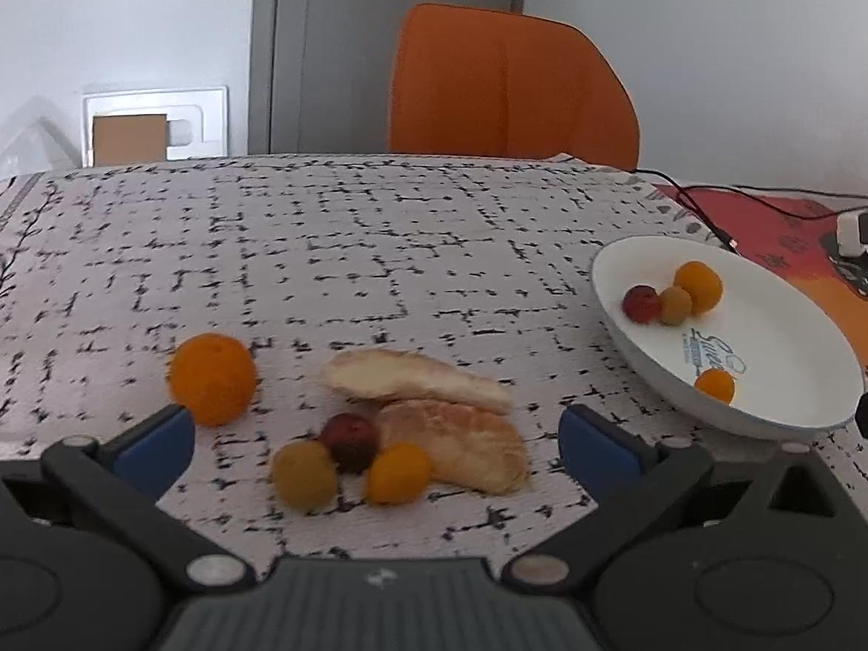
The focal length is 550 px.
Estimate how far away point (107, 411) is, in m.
0.234
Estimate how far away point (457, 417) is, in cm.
23.5
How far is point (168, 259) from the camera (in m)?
0.349
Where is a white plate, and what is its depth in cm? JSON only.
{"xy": [799, 379], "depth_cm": 28.7}
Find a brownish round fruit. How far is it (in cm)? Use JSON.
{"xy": [675, 299], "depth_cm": 32.9}
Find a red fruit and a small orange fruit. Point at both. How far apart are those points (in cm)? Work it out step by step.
Red fruit: at (349, 437), depth: about 22.3 cm
Small orange fruit: at (209, 373), depth: about 22.7 cm
Difference in the image plane: about 6.6 cm
Depth difference = 22.7 - 22.3 = 0.4 cm
Total distance = sqrt(difference in the image plane^2 + depth difference^2) = sqrt(6.6^2 + 0.4^2) = 6.6 cm
